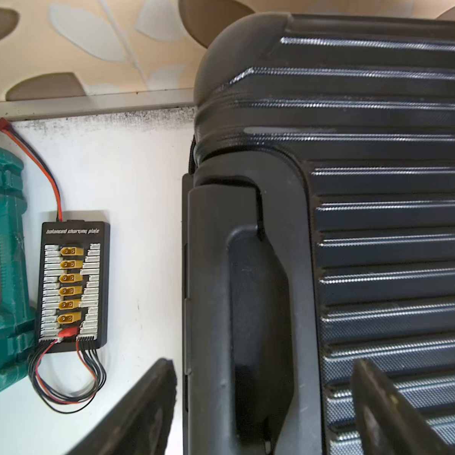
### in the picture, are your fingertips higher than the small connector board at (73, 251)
no

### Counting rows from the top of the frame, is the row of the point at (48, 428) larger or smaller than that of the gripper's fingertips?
larger

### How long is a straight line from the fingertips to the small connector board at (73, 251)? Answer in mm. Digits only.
294

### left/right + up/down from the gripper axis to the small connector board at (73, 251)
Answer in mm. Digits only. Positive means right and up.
-218, -67

